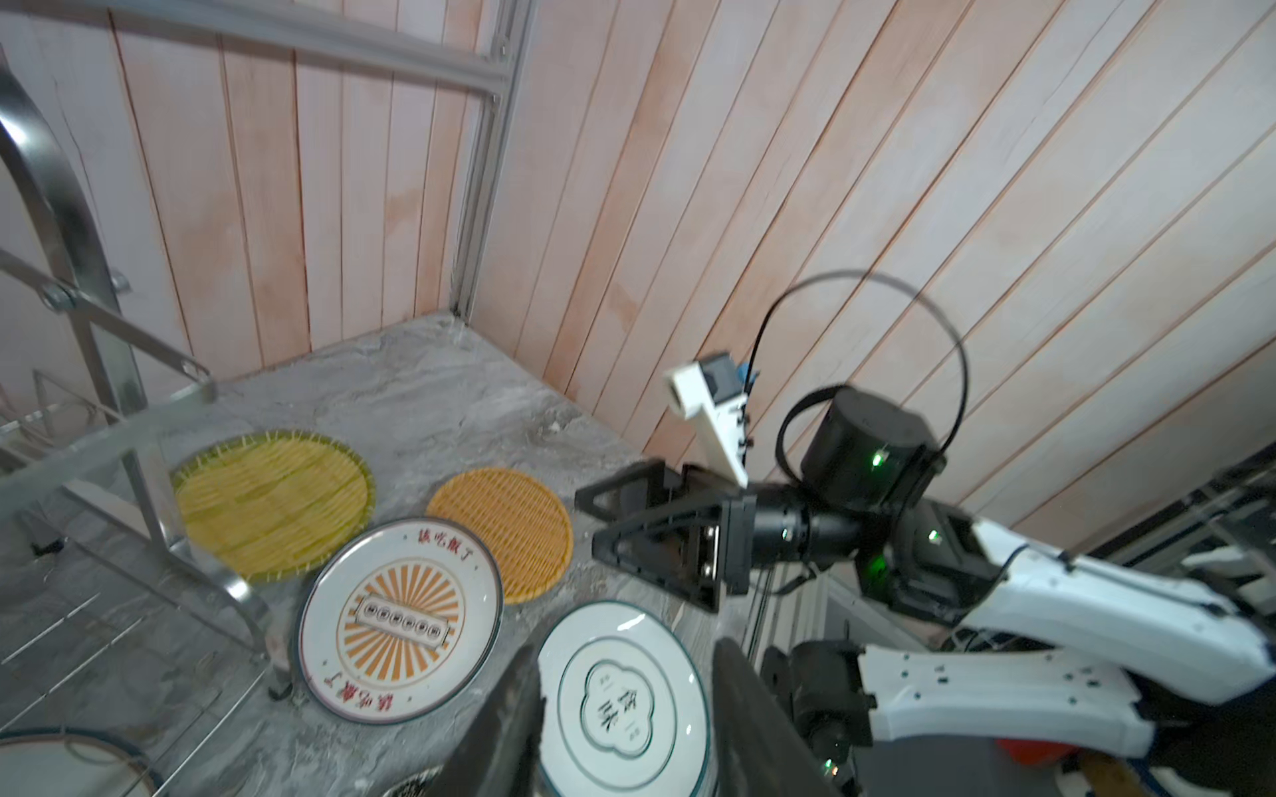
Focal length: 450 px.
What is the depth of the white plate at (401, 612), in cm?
43.0
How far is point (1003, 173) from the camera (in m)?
0.50
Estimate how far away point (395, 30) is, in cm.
52.5
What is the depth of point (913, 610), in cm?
30.8
